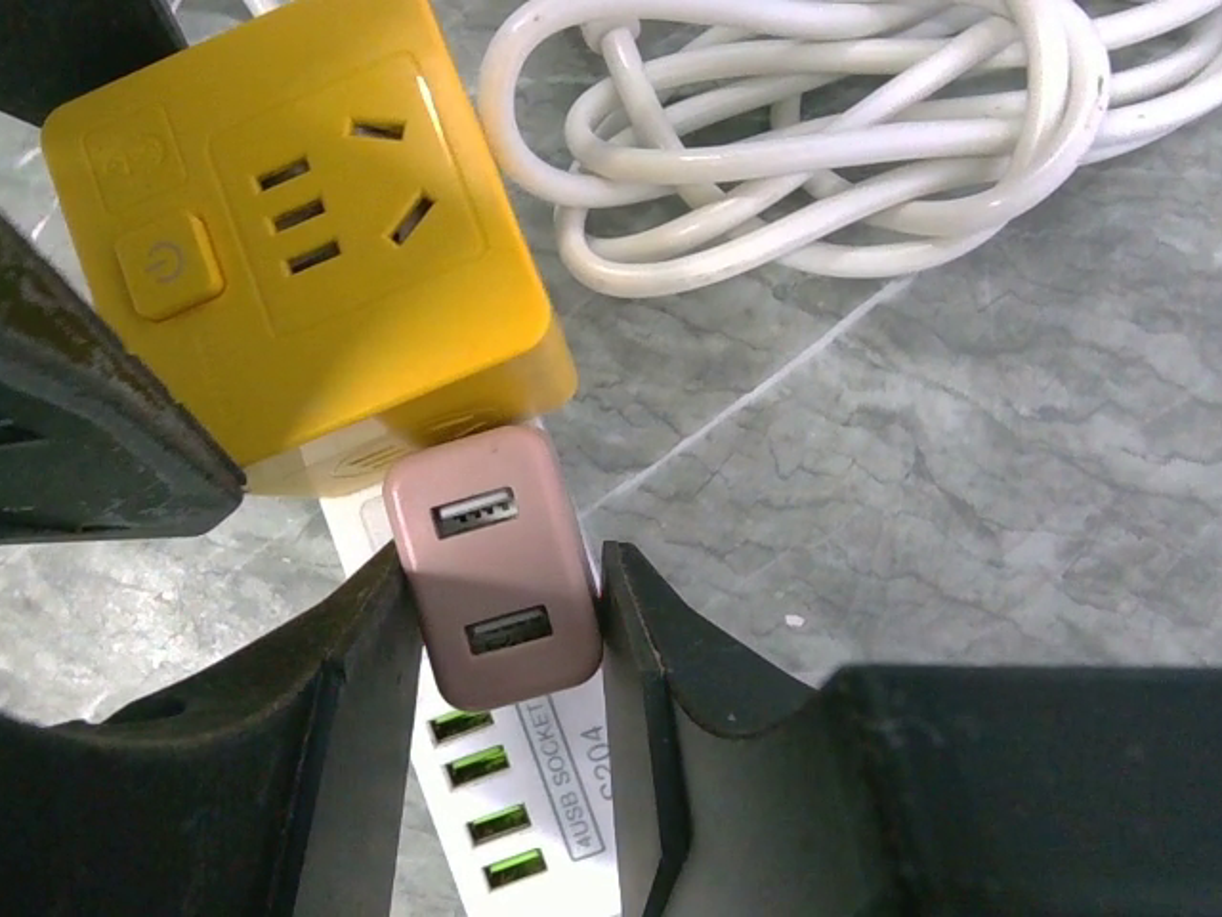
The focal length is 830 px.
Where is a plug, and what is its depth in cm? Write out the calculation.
Position in the image: (476, 495)
Edge pixels: (460, 441), (534, 696)
Size in the image = √((534 - 460)² + (696 - 441)²) = 266 px
Physical size ≈ 3.9 cm
Depth = focal length · physical size / size in the image = 830 · 3.9 / 266 = 12.2 cm
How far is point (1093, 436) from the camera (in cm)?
19.4
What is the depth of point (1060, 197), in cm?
19.7
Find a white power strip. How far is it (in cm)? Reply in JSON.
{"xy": [543, 801], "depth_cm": 17.1}
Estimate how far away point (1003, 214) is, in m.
0.169
